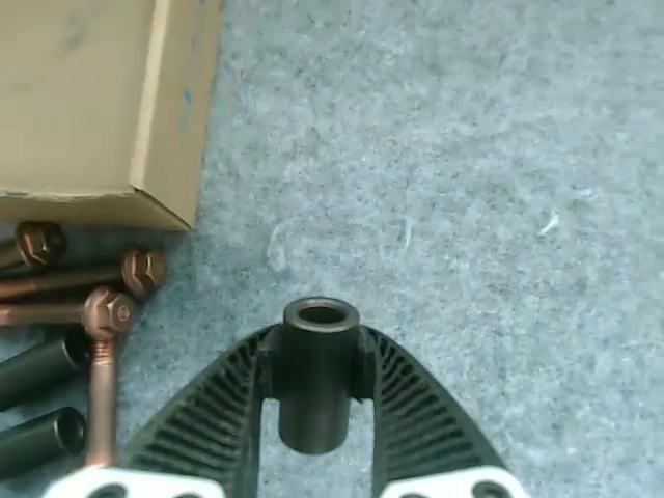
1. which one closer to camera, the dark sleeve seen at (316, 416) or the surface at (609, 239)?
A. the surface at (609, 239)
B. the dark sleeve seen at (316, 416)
B
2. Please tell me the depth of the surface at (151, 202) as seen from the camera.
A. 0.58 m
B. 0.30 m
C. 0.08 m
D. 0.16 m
D
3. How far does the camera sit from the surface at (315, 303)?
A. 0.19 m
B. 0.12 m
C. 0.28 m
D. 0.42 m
B
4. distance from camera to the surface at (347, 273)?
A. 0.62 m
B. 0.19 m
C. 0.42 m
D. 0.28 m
B
